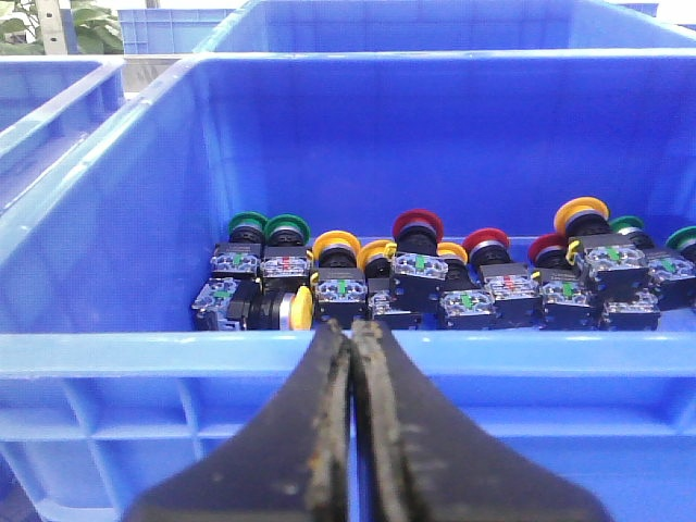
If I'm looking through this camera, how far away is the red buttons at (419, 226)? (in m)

0.384 m

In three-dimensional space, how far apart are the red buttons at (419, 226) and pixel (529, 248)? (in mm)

104 mm

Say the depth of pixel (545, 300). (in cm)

36.5 cm

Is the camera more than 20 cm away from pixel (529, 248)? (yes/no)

Yes

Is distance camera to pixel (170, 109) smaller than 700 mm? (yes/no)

Yes

